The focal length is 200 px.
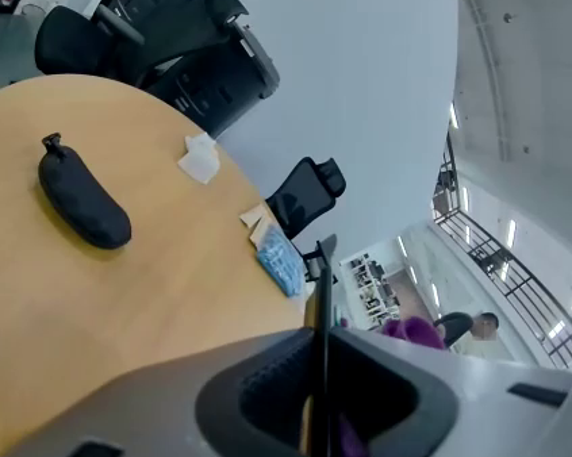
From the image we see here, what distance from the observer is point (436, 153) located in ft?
6.590

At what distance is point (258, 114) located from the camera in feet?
6.105

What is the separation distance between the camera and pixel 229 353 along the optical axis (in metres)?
0.074

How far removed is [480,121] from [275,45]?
5.865 m

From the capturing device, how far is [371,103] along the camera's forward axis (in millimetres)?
1748

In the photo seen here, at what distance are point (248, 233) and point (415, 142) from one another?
230.2 centimetres

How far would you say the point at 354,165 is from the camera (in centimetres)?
215.4

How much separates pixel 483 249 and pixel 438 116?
323.1 cm

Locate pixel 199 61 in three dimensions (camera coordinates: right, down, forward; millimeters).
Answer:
(-602, -1070, 1089)

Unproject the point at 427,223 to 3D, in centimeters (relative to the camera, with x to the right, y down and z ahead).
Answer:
(340.6, -11.2, 419.0)

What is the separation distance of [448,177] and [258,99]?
14.484 ft

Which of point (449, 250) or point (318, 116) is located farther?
point (449, 250)

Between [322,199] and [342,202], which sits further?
[342,202]

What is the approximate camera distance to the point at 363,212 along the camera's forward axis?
2518 mm

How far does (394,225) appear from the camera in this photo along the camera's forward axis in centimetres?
264.8

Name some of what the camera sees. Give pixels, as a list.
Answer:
- calculator (317,329)

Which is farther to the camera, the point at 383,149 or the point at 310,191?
the point at 383,149

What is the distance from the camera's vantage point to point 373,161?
6.938 feet
